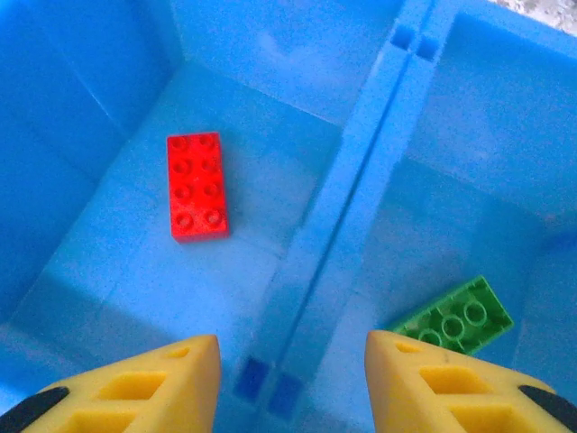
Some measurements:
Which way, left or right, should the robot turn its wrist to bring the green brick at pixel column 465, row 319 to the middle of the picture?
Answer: Right.
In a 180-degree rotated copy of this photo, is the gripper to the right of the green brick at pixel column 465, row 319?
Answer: Yes.
